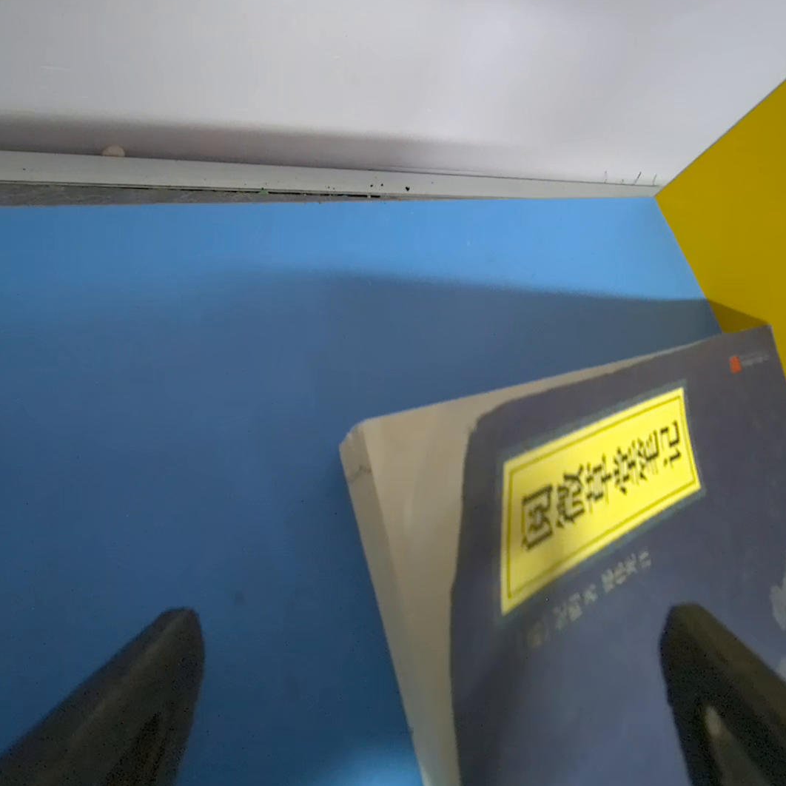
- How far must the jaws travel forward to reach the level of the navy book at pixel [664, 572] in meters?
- 0.033 metres.
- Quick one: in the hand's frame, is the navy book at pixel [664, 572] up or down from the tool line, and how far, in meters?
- 0.021 metres down.
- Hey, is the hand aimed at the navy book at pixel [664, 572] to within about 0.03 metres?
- Nope.
